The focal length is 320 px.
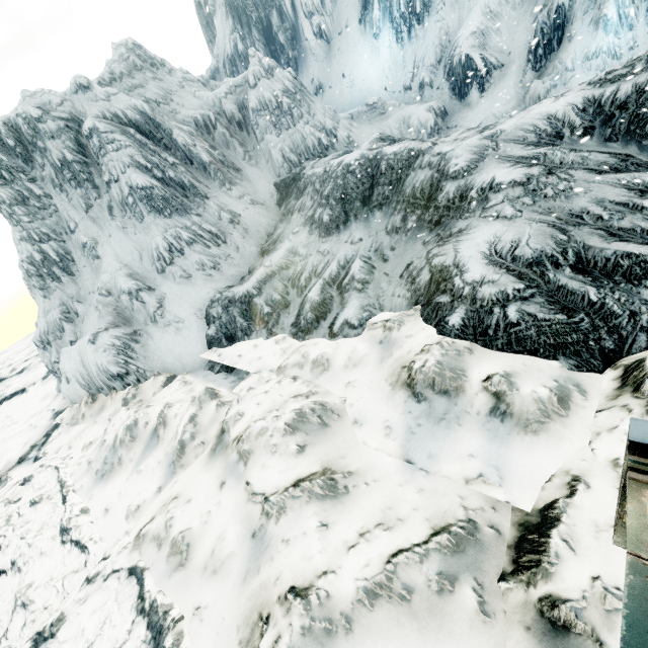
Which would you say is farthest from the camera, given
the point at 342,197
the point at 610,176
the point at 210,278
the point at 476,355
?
the point at 210,278

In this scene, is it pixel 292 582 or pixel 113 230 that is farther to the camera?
pixel 113 230

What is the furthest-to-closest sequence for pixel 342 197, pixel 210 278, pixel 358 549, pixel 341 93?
pixel 341 93, pixel 210 278, pixel 342 197, pixel 358 549

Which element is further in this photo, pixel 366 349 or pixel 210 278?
pixel 210 278

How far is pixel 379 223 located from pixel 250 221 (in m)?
7.91

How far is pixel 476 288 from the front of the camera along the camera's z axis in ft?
22.8

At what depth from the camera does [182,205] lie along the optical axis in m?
14.9

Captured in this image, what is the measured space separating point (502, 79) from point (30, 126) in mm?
22165

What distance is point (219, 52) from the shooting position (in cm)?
3100

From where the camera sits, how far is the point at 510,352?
655cm

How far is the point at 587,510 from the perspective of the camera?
13.7 feet

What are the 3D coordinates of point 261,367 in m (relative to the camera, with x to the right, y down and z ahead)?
(-1.97, 1.36, 10.24)

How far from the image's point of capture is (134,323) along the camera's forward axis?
1362 centimetres

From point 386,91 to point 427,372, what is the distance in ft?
73.8

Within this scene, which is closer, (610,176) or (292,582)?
(292,582)

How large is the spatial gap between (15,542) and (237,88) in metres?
21.8

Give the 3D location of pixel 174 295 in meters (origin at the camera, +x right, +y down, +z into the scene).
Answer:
(-6.43, -1.24, 13.95)

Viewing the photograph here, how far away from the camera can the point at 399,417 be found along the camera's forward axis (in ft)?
22.1

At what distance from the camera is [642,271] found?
239 inches

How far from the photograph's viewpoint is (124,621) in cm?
597

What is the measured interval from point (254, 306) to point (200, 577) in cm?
826

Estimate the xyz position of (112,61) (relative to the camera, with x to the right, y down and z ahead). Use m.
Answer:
(-11.29, -14.05, 17.33)

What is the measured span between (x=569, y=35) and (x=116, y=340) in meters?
22.3
